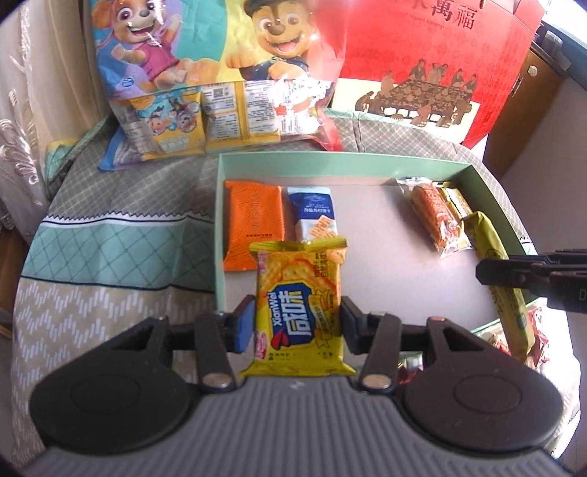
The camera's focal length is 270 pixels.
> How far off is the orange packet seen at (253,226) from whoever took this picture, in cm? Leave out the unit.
28
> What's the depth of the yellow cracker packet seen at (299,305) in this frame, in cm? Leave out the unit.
13
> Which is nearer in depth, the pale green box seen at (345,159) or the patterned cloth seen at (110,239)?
patterned cloth
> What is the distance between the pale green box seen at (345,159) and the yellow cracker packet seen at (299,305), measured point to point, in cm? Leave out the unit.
24
